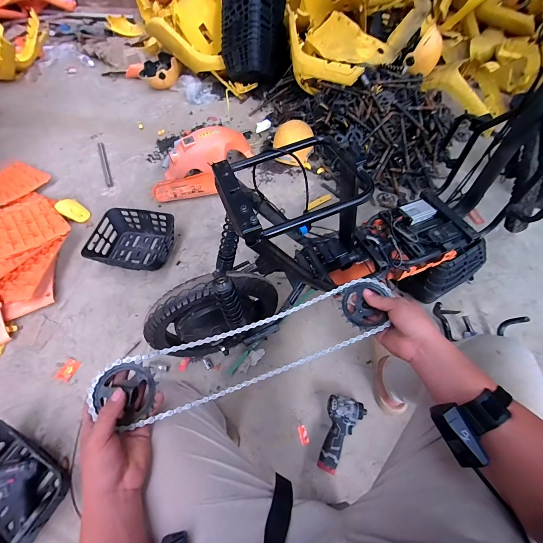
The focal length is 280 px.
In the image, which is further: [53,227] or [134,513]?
[53,227]

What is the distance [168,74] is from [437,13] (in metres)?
1.472

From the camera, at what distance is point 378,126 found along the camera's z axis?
3.975ft

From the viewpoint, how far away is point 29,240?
111.0 cm

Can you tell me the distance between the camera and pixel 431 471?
1.256 feet

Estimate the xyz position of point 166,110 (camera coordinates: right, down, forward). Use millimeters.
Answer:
(-607, -932, 1628)

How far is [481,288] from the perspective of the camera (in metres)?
0.980

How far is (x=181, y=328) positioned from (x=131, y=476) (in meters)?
0.427

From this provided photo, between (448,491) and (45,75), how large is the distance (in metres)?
2.744

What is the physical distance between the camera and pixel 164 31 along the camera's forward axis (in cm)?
151.6

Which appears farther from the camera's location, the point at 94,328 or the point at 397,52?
the point at 397,52

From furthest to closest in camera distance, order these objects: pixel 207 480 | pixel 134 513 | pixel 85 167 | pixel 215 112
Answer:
pixel 215 112, pixel 85 167, pixel 207 480, pixel 134 513

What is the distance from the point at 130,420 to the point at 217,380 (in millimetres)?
562

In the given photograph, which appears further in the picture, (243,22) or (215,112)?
(215,112)

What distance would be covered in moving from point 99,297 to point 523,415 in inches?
47.49

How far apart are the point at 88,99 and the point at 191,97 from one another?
0.660 metres

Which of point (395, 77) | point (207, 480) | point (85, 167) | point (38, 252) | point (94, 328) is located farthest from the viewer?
point (85, 167)

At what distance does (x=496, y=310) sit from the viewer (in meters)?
0.943

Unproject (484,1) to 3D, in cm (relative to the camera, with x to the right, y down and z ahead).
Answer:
(98.6, -125.3, 130.3)

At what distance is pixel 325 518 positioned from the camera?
1.364ft

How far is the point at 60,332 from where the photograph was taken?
1.018m

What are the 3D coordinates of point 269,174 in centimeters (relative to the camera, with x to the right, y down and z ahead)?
(-1.0, -46.9, 135.9)

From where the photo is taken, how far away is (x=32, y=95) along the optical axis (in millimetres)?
1761
